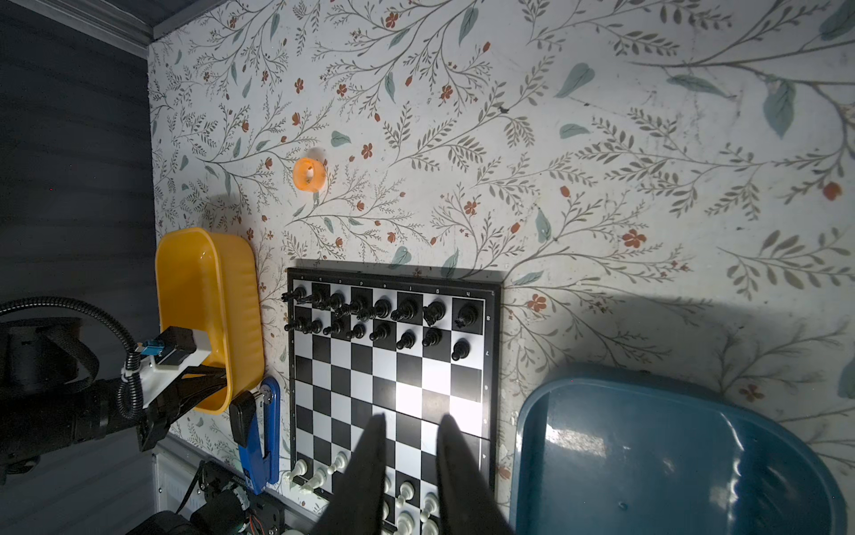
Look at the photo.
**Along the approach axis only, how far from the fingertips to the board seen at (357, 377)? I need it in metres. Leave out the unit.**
0.200

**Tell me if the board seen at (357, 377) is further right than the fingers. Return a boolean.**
false

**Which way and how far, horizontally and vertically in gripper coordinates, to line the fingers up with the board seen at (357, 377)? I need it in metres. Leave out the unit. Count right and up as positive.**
-0.063, -0.190

